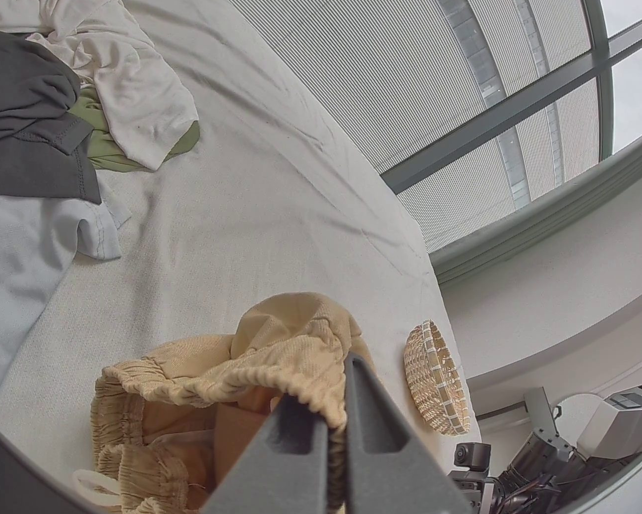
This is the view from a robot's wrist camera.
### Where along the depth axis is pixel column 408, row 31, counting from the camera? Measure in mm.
Around 840 mm.

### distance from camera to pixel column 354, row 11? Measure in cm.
Close to 78.2 cm.

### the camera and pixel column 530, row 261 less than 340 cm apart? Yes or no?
yes

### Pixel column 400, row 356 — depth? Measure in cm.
Roughly 55.4 cm.

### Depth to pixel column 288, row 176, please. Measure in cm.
Depth: 49.2 cm.

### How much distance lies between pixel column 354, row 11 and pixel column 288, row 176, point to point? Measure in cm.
I get 94.5 cm.

